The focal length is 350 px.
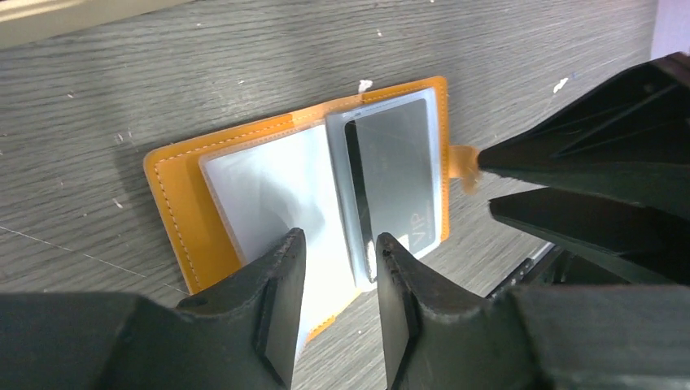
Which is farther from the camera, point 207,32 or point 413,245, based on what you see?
point 413,245

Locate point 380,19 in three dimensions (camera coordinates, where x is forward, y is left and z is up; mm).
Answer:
(170, -17, 86)

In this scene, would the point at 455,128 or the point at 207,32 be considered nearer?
the point at 207,32

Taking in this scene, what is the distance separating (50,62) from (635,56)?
56.1cm

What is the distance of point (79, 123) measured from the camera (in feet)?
0.347

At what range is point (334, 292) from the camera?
0.175 metres

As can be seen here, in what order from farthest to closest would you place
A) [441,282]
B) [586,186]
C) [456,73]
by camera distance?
[456,73] > [586,186] > [441,282]

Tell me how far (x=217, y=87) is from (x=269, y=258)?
67 millimetres

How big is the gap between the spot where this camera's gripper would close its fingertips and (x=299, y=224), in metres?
0.018

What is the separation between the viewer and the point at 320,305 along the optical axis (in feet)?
0.564

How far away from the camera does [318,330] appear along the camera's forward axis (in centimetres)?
18.0

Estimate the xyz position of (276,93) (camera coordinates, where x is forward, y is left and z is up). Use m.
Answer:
(0.144, 0.028, 0.042)

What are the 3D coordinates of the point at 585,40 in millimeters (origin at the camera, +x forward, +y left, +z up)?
(325, -225, 147)

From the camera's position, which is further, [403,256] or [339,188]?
[339,188]

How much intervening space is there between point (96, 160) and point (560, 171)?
6.68 inches

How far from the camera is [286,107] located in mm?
147

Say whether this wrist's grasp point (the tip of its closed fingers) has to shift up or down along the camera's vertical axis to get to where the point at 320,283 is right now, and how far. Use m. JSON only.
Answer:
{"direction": "down", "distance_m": 0.023}

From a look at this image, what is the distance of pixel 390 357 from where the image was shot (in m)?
0.107

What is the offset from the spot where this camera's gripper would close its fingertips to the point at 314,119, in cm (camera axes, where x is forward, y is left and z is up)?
(0.2, 1.1, 5.1)

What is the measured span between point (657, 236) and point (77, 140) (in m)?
0.217

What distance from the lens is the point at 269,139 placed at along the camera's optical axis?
138 millimetres

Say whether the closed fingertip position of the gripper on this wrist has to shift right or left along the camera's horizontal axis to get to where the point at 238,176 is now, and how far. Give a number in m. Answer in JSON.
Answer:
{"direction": "left", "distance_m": 0.037}

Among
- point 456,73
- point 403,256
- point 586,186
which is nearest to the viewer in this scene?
point 403,256

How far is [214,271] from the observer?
13.6 cm

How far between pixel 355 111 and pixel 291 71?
0.107 ft

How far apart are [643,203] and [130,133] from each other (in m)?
0.177

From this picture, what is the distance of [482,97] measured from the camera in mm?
237
